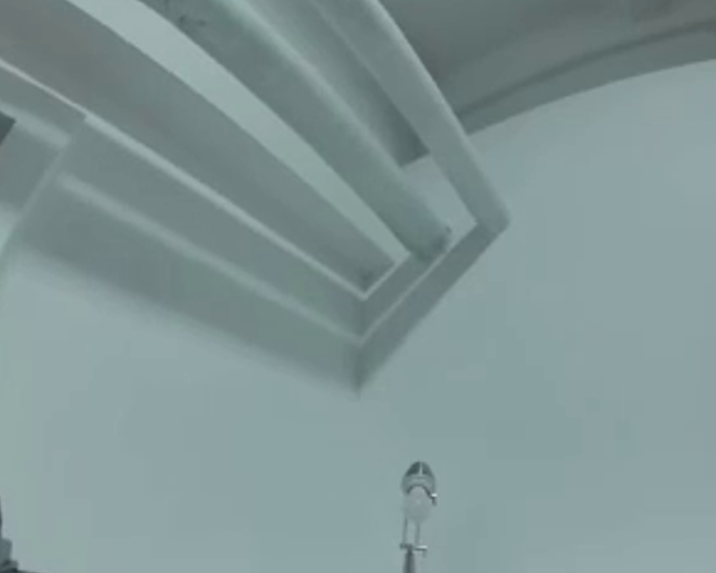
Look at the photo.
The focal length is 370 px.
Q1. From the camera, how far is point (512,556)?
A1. Roughly 59.5 cm.

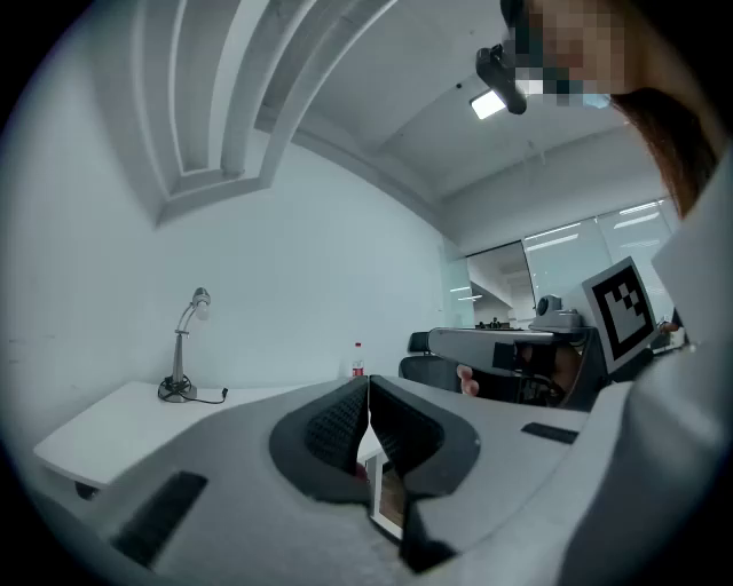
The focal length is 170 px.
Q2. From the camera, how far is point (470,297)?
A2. Roughly 239.8 cm.

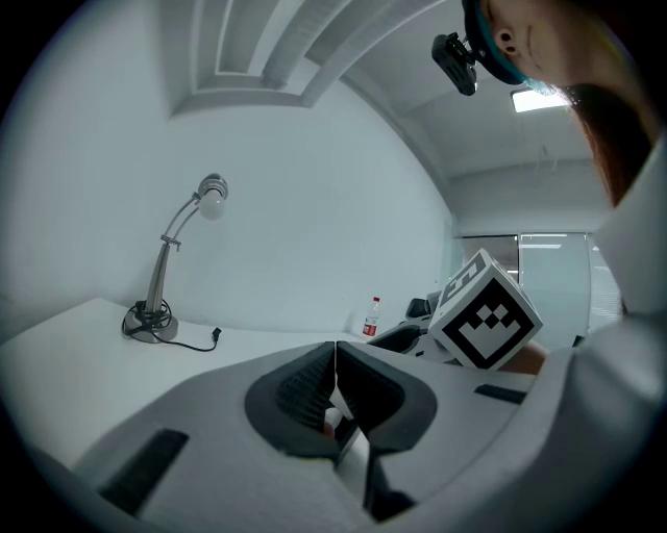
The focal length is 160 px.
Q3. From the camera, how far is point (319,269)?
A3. Roughly 71.6 cm.

